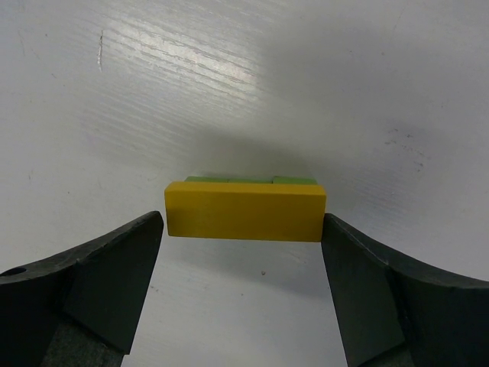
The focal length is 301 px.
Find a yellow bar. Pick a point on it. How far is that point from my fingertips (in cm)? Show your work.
Where the fingertips would meet: at (239, 219), depth: about 14.9 cm
Yellow bar: at (244, 210), depth: about 14.1 cm
Forward = object depth - fingertip depth = 14.1 - 14.9 = -0.8 cm
Right of the fingertips: about 0.3 cm
Down from the fingertips: about -0.5 cm
Distance = sqrt(forward^2 + right^2 + down^2) = sqrt((-0.8)^2 + 0.3^2 + (-0.5)^2) = 1.0 cm
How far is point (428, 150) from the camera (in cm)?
16.2
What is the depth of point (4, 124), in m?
0.18
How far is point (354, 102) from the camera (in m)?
0.16
